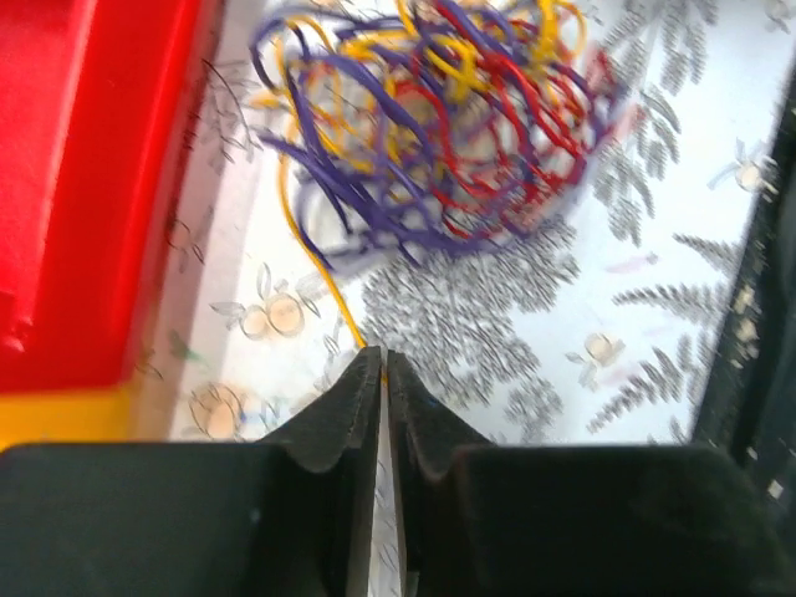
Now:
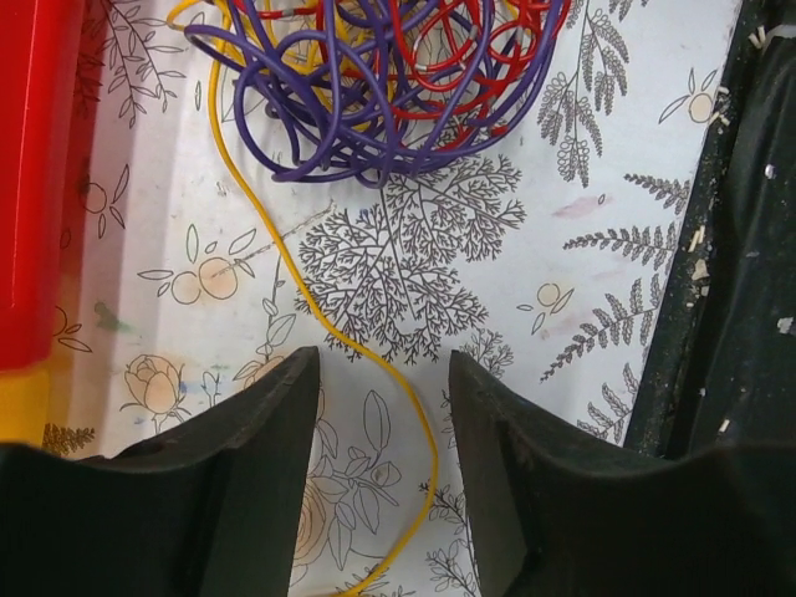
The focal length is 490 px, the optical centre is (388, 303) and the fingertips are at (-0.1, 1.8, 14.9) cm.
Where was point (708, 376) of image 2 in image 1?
[756, 437]
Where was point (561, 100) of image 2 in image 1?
[616, 165]
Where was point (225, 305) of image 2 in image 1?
[289, 340]
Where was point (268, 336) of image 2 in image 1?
[326, 372]
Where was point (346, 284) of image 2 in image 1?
[405, 327]
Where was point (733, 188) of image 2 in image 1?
[780, 254]
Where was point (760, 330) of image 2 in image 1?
out of view
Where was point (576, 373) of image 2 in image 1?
[623, 425]
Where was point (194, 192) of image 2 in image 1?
[268, 234]
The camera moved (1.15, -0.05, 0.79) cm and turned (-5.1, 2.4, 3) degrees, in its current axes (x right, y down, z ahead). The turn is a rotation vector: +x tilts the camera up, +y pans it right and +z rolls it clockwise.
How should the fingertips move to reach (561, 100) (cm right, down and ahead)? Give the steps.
Match in image 1: (616, 165)
Lens distortion: small
Corrected for the turn = (616, 165) rotated by (5.1, -2.4, -3) degrees = (589, 108)
Parallax in x = 589 − 561 = 28 px
Pixels from centre = 589 − 388 = 201 px
Depth = (focal length × move right − pixels from centre × move ahead) ÷ parallax = (490 × 1.15 − 201 × 0.79) ÷ 28 = (563.5 − 158.79) ÷ 28 = 404.71 ÷ 28 = 14.5 cm
Right of the camera = (x − centre x) × depth ÷ focal length = (561 − 388) × 14.5 ÷ 490 = 5.1 cm
Down from the camera = (y − centre y) × depth ÷ focal length = (100 − 303) × 14.5 ÷ 490 = -6.0 cm
Offset = (right, down, depth) − fingertips = (5.1, -6.0, 14.5) − (-0.1, 1.8, 14.9) = (5.2, -7.8, -0.4) cm
If I closed now, would that point be between the fingertips? no
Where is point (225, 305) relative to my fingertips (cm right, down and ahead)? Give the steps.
Match in image 1: (289, 340)
Lens distortion: small
Corrected for the turn = (289, 340) rotated by (5.1, -2.4, -3) degrees = (269, 302)
Parallax in x = 269 − 225 = 44 px
Pixels from centre = 269 − 388 = -119 px
Depth = (focal length × move right − pixels from centre × move ahead) ÷ parallax = (490 × 1.15 − (-119) × 0.79) ÷ 44 = (563.5 − (-94.01)) ÷ 44 = 657.51 ÷ 44 = 14.9 cm
Right of the camera = (x − centre x) × depth ÷ focal length = (225 − 388) × 14.9 ÷ 490 = -5.0 cm
Down from the camera = (y − centre y) × depth ÷ focal length = (305 − 303) × 14.9 ÷ 490 = 0.1 cm
Offset = (right, down, depth) − fingertips = (-5.0, 0.1, 14.9) − (-0.1, 1.8, 14.9) = (-4.9, -1.7, 0.0) cm
If I closed now, would that point be between the fingertips? maybe
